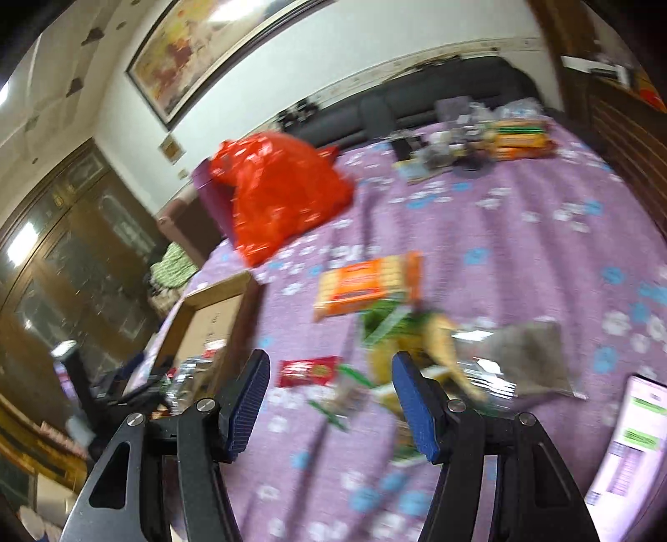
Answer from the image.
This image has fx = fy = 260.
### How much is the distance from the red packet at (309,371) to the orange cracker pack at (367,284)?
about 11.0 cm

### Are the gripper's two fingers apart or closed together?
The gripper is open, with its two fingers apart.

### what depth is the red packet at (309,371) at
about 25.3 cm

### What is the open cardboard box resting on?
The purple patterned bedsheet

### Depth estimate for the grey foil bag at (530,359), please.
about 12.1 cm

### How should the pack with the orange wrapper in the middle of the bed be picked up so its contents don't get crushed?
Gently, with a light grip

